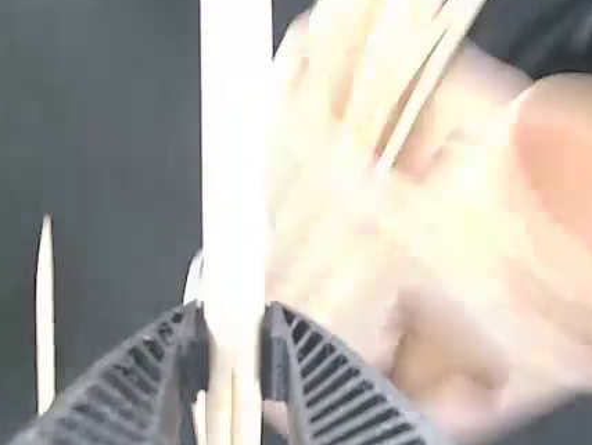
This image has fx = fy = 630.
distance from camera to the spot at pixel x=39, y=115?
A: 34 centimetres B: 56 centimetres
A
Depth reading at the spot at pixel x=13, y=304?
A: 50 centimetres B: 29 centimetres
B
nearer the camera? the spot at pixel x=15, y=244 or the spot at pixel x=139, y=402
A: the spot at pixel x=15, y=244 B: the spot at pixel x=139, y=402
B
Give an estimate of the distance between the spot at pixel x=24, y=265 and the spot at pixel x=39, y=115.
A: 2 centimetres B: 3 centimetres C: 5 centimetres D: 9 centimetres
D
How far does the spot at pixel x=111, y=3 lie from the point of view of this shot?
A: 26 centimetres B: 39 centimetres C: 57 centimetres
B
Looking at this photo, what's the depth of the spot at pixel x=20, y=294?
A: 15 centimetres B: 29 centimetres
B
